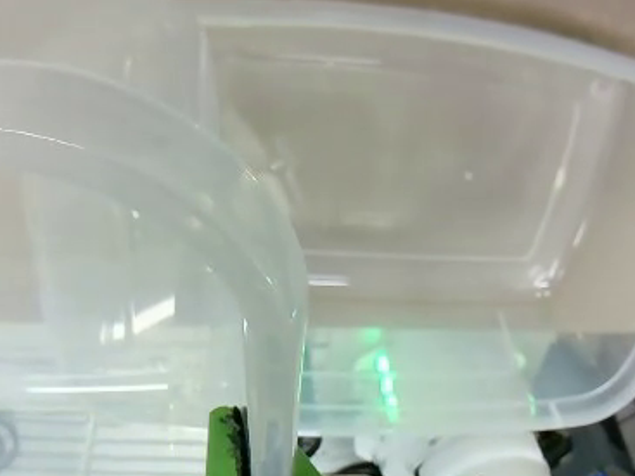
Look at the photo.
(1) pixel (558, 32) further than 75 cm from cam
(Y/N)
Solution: N.
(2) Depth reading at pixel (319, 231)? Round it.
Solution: Approximately 37 cm.
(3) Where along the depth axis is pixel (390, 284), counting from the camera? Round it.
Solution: Roughly 39 cm from the viewpoint.
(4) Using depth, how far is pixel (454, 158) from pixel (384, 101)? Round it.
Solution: Close to 5 cm.
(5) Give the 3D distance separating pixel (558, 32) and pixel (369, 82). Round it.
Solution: It comes to 11 cm.
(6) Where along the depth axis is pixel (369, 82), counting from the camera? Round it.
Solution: 32 cm, roughly.
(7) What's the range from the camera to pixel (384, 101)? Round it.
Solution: 33 cm from the camera.
